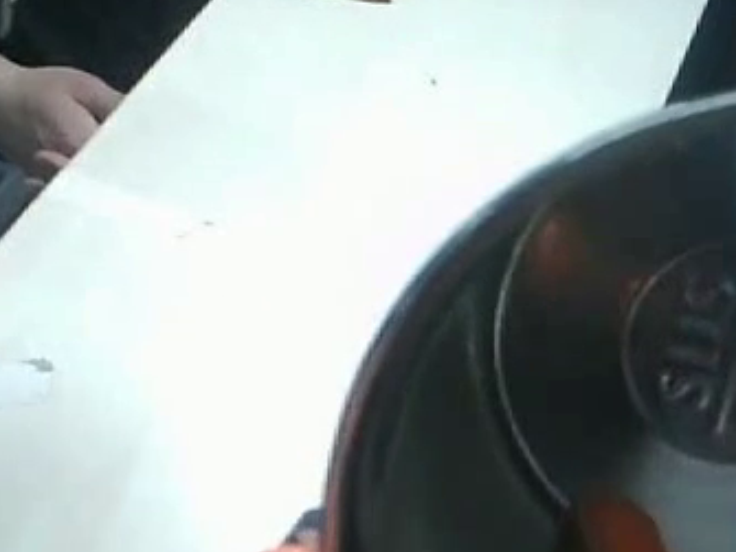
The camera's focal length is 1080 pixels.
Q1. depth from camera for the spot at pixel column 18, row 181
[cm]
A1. 47.9

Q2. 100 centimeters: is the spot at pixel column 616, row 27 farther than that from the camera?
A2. nope

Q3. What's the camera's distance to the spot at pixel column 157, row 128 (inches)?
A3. 21.1

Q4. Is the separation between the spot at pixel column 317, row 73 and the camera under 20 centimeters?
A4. nope

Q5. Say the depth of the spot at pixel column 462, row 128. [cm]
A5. 56.9

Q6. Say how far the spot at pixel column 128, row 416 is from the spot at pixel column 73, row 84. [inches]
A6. 15.1

